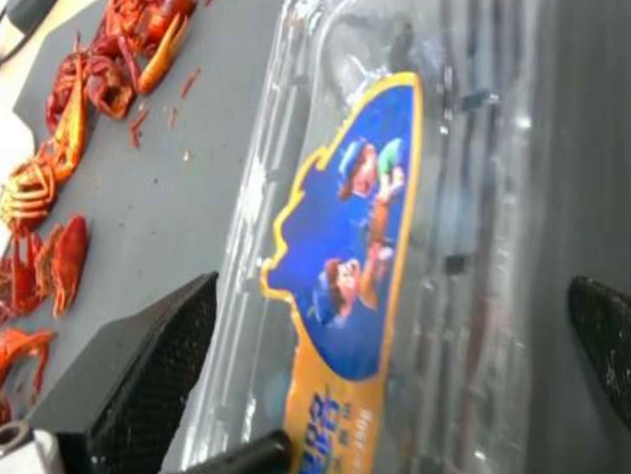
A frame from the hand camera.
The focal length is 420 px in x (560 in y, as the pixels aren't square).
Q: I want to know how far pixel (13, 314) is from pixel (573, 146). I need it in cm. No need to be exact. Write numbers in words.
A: thirty-six centimetres
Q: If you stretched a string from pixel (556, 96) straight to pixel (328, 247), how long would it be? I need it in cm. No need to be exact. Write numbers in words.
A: nine centimetres
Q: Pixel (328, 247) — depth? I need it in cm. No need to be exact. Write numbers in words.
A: fourteen centimetres
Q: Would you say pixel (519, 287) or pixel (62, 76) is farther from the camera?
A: pixel (62, 76)
